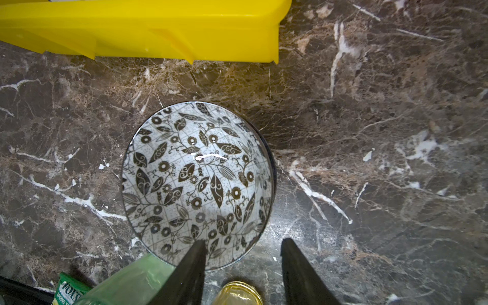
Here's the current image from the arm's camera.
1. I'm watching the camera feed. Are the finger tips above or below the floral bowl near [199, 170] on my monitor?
Below.
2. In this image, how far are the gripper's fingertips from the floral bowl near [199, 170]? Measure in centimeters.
10 cm.
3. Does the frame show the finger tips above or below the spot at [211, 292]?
Above.
